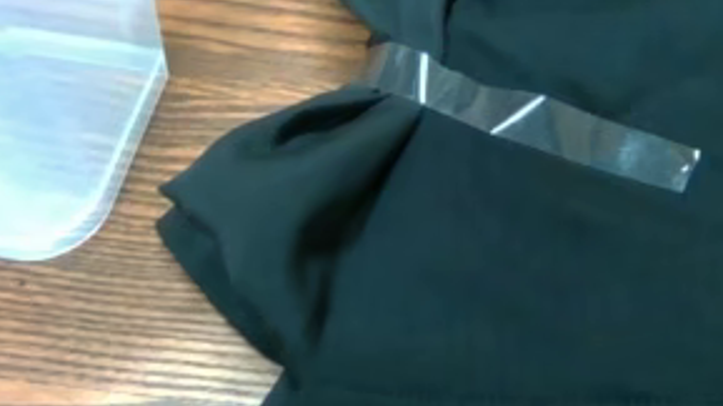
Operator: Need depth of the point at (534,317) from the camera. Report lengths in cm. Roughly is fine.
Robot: I'd estimate 19 cm.
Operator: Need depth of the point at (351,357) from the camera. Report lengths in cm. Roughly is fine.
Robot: I'd estimate 19 cm.
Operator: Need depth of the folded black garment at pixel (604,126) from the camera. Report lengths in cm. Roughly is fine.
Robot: I'd estimate 21 cm.
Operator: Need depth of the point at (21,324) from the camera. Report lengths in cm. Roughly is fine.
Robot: I'd estimate 21 cm.
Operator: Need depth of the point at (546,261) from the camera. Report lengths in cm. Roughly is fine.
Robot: I'd estimate 20 cm.
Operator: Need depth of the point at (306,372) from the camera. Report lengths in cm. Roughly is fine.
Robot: I'd estimate 19 cm.
